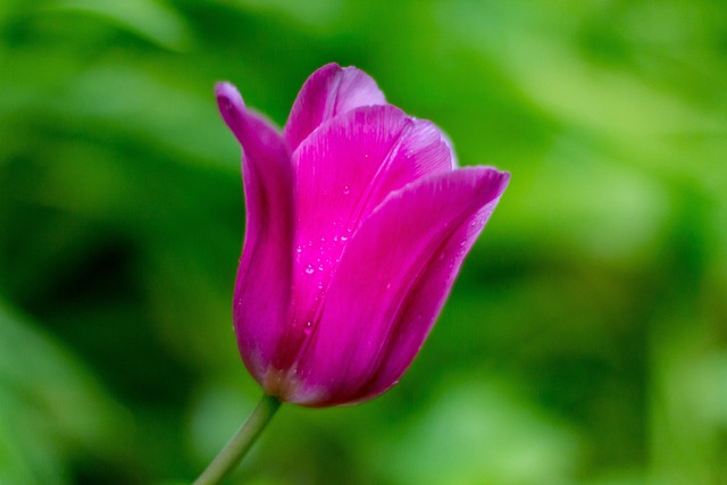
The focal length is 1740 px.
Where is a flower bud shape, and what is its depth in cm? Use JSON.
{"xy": [345, 237], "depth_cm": 31.5}
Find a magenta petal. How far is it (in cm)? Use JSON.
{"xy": [261, 235], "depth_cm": 31.4}
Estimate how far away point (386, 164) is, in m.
0.31
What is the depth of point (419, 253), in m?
0.31
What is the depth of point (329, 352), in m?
0.31
